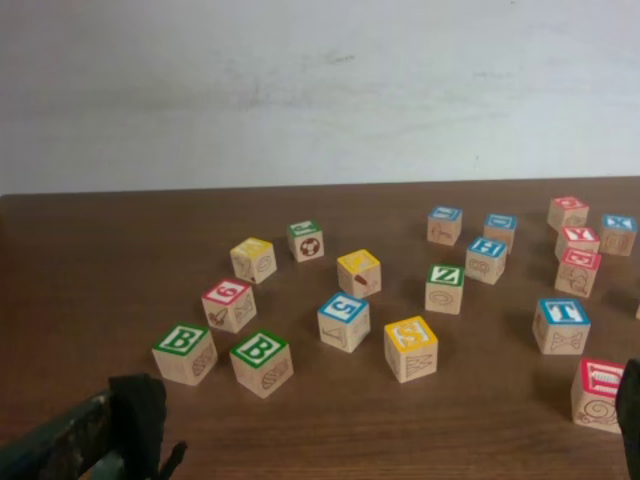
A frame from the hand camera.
how much left or right till im lined up with the block seen at (411, 342)
(Unit: centimeters)
Right by 2.4 cm.
Is the wooden cube seen at (260, 355) within a radius of 40 cm around the gripper fingertips? Reply YES or NO.
YES.
What is the projected distance from the fingertips to the block seen at (411, 342) along the approach direction? (Unit: centimeters)
17.0 cm.
